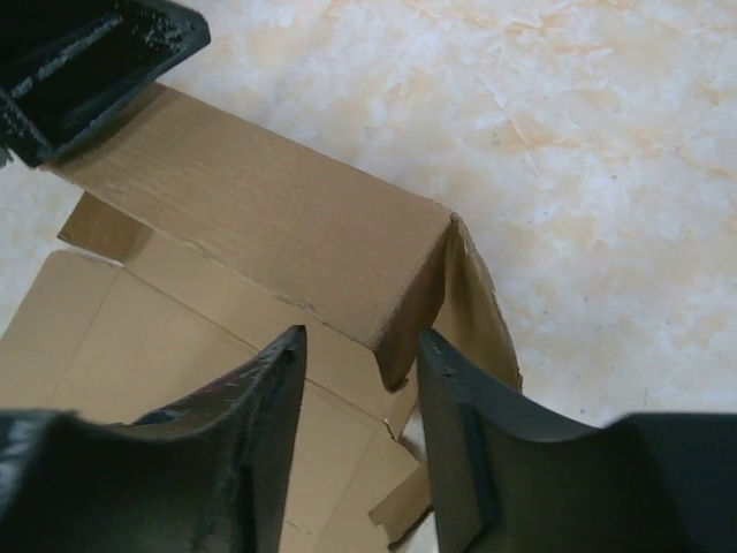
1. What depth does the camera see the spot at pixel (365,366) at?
0.328 metres
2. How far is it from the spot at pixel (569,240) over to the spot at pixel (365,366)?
0.171 metres
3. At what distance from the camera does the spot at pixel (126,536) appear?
0.042 metres
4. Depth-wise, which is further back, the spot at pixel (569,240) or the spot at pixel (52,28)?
The spot at pixel (569,240)
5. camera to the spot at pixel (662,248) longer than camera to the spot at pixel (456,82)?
Nope
